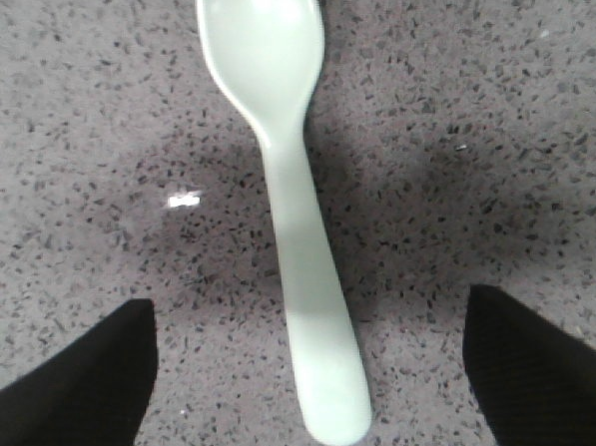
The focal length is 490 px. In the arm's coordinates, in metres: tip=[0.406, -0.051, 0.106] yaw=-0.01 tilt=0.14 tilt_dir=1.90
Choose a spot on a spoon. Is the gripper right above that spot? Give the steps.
Spoon: pixel (261, 27)
Spot straight below the gripper: (312, 283)
Offset right in the picture ≈ -0.015 m
Offset up in the picture ≈ 0.071 m
Picture right, in the arm's axes = (cos(yaw), sin(yaw)) = (cos(-0.01), sin(-0.01)) = (1.000, -0.010)
Picture up, in the arm's axes = (-sin(yaw), cos(yaw)) = (0.010, 1.000)
Move = offset right × picture right + offset up × picture up = -0.015 × (1.000, -0.010) + 0.071 × (0.010, 1.000) = (-0.014, 0.071) m
Goal = tip + move = (0.406, -0.051) + (-0.014, 0.071) = (0.392, 0.020) m
Distance to move = √((-0.014)² + 0.071²) = 0.072 m
Lined up (within 0.02 m)? 0.072 ≥ 0.02, so no
